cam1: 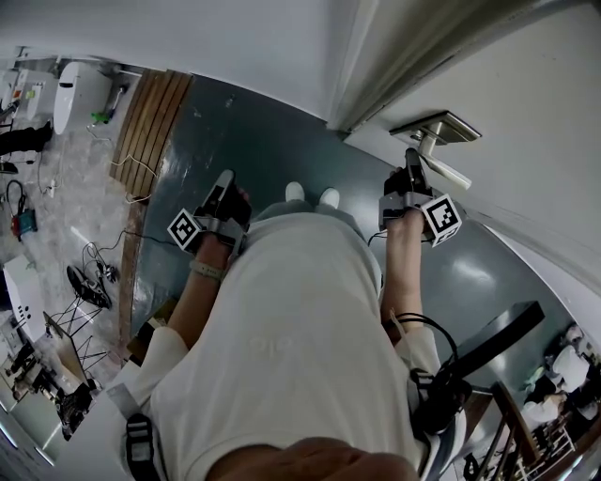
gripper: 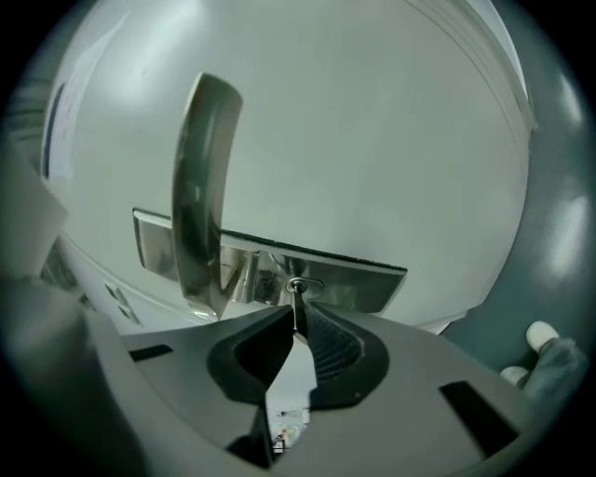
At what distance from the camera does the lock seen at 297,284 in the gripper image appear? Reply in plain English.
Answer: I'd estimate 146 millimetres.
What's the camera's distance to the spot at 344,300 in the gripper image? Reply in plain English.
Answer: That's 161 millimetres.
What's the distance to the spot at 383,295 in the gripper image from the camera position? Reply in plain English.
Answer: 172 millimetres or so.
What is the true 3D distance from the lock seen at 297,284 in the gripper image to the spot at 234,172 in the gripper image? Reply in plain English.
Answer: 125 millimetres or so.
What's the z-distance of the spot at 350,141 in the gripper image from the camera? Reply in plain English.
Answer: About 109 millimetres from the camera.
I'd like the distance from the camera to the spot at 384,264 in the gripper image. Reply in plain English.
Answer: The camera is 157 millimetres from the spot at 384,264 in the gripper image.
